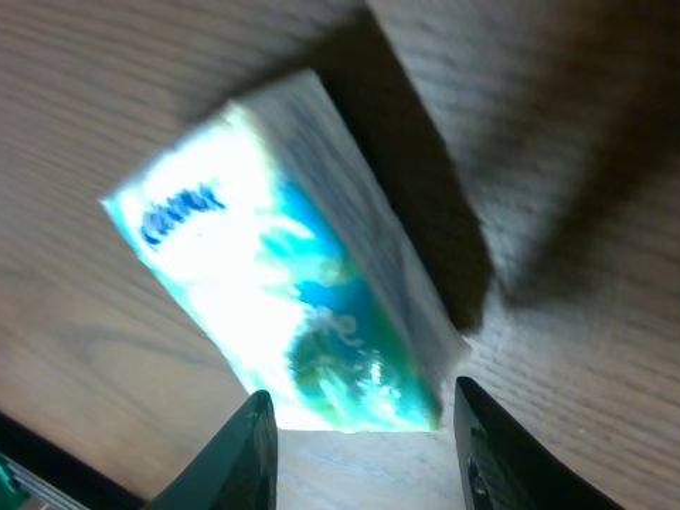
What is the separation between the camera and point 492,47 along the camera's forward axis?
0.074 metres

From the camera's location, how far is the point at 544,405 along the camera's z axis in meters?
0.112

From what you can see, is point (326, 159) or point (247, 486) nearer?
point (247, 486)

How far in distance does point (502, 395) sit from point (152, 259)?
0.091 m

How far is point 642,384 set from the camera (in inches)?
3.81

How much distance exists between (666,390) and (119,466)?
0.310m

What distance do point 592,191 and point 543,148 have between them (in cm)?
1.2

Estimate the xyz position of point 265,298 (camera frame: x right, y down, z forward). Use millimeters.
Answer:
(-15, 9, 95)

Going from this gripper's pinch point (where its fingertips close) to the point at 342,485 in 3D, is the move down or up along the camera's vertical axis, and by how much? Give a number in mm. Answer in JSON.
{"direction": "down", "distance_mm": 56}

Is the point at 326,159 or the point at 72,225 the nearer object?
the point at 326,159

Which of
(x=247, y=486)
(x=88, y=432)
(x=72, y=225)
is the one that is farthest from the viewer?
(x=88, y=432)

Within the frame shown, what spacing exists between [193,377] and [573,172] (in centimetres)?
15.7

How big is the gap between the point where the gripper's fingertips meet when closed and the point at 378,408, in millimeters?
8

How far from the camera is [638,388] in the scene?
98 millimetres

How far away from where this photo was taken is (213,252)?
0.307ft

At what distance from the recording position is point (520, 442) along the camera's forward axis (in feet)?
0.215

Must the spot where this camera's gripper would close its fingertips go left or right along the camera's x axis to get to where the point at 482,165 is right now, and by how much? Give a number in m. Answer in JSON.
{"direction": "right", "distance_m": 0.025}

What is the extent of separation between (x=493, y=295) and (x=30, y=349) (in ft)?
0.819

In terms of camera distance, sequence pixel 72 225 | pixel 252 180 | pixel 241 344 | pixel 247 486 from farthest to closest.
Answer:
pixel 72 225 → pixel 241 344 → pixel 252 180 → pixel 247 486

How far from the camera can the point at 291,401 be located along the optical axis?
0.108 meters

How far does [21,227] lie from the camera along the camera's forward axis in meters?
0.177

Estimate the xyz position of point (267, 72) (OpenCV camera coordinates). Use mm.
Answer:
(-15, -38, 95)

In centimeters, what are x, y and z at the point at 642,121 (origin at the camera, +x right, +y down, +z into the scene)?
(4.8, -2.1, 7.1)

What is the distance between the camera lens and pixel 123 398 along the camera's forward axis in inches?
9.00

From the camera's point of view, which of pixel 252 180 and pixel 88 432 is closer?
pixel 252 180

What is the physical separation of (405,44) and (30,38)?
0.101 meters

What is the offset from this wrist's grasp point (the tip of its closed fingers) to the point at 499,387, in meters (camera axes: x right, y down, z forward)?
(0.038, -0.001, 0.020)
